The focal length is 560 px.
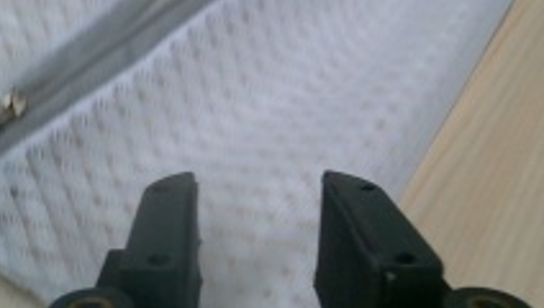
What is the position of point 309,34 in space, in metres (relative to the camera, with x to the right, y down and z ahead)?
(0.011, -0.037, 0.180)

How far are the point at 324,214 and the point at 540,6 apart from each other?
0.15 metres

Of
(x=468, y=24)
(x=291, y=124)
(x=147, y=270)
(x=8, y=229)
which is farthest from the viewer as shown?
(x=468, y=24)

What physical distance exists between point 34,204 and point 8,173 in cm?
1.2

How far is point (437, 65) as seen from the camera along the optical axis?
181 millimetres

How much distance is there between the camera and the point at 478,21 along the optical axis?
0.20 m

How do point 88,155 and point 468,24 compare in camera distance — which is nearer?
point 88,155

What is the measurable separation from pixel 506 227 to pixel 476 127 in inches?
1.25

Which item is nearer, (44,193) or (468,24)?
(44,193)

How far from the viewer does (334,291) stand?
9.1 centimetres

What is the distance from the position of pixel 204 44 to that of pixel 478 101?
0.09m

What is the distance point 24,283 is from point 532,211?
5.40 inches

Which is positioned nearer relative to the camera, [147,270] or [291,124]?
[147,270]

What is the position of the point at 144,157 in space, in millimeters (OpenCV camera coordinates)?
(-33, 1, 141)

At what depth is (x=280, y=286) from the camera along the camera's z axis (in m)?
0.12

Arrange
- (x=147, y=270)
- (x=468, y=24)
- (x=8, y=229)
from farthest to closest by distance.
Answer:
1. (x=468, y=24)
2. (x=8, y=229)
3. (x=147, y=270)

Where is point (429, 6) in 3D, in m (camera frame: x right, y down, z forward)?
(0.052, -0.049, 0.198)

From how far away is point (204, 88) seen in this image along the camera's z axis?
158 mm

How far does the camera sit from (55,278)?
10.9cm

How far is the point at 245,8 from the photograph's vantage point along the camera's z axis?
0.561ft

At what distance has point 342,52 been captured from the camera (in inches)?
7.11

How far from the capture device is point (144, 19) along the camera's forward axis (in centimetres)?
16.2
